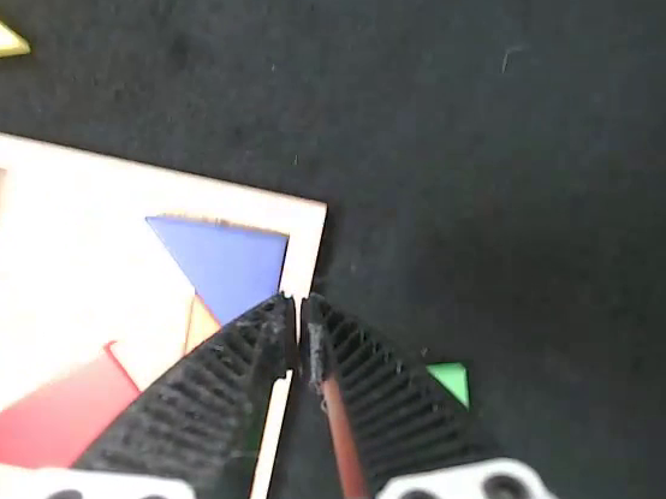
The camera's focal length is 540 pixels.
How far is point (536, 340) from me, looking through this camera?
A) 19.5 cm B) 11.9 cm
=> A) 19.5 cm
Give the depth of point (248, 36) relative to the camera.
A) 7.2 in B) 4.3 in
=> A) 7.2 in
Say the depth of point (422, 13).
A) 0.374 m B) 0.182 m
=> B) 0.182 m
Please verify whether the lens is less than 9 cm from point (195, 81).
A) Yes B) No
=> B) No
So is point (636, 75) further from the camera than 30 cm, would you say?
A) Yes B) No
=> B) No
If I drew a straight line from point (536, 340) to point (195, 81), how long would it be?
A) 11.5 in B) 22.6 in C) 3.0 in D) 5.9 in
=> D) 5.9 in
